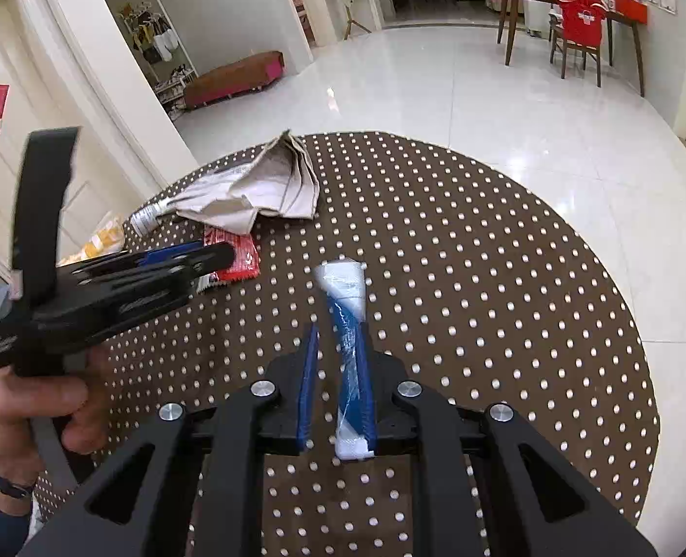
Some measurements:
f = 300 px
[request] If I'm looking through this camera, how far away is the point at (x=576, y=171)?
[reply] around 107.9 centimetres
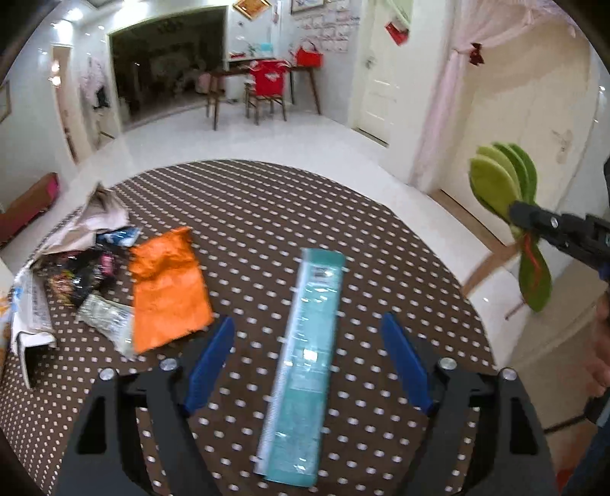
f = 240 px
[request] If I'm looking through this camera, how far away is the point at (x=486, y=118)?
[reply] around 111.8 centimetres
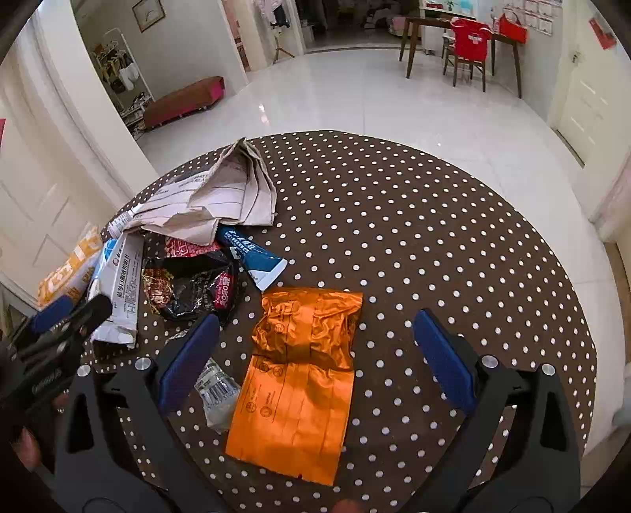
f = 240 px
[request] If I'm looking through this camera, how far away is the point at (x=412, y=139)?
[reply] around 142.4 centimetres
